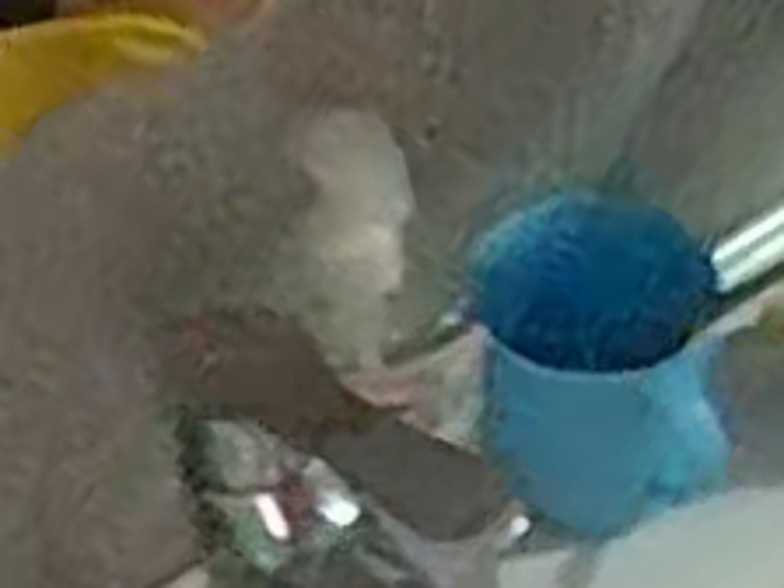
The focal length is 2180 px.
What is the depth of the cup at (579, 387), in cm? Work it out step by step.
Edge pixels: (595, 193), (595, 541)
Physical size ≈ 12.0 cm
Size in the image = 541 - 193 = 348 px
Depth = focal length · physical size / size in the image = 2180 · 12.0 / 348 = 75.2 cm
